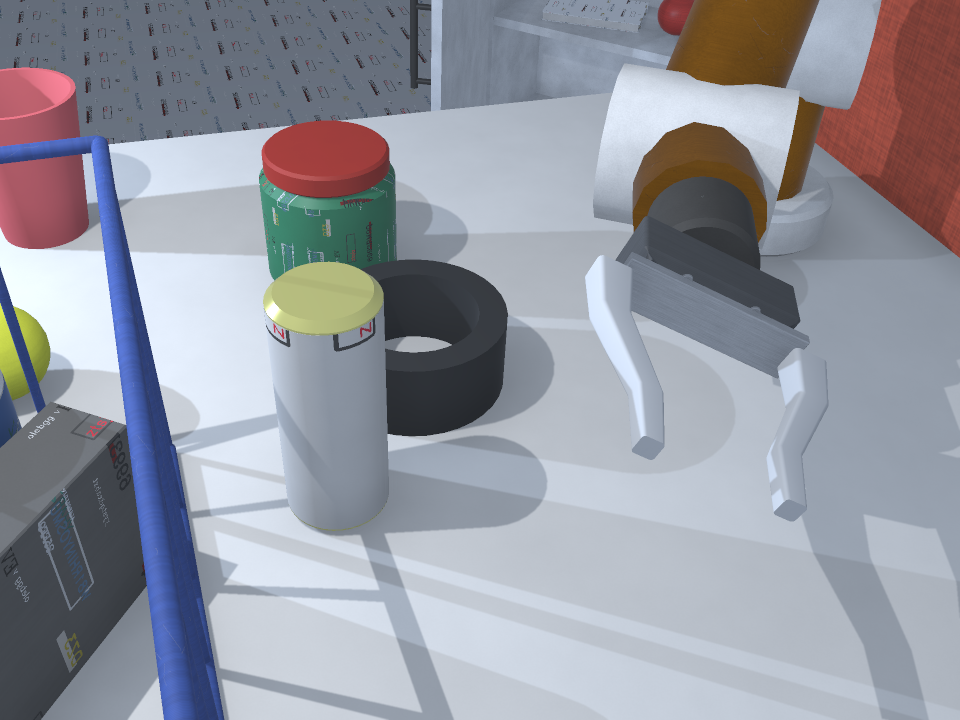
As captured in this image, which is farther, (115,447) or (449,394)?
(449,394)

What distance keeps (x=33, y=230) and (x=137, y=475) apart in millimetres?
477

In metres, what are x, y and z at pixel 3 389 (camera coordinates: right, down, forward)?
(-0.203, 0.013, 0.412)

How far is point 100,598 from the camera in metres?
0.428

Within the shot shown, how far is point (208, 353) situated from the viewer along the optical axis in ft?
1.970

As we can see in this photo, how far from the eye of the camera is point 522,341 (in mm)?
622

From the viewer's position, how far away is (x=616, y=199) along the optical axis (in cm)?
52.5

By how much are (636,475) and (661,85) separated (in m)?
0.210

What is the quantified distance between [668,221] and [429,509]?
19.2cm

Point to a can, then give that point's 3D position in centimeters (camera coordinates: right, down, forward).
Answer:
[330, 392], at (-6.7, 1.4, 43.1)

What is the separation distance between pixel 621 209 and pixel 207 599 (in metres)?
0.293

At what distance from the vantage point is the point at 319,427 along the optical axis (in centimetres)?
44.4

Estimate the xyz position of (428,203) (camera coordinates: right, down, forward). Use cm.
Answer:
(-4.0, -12.2, 75.2)

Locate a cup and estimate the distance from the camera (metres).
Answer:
(41, 185), 0.649 metres

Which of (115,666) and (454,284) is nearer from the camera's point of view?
(115,666)

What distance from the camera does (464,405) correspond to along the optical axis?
549mm

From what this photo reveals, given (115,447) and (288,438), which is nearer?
(115,447)

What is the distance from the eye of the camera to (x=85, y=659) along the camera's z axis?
0.428 meters

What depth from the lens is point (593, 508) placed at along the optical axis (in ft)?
1.685
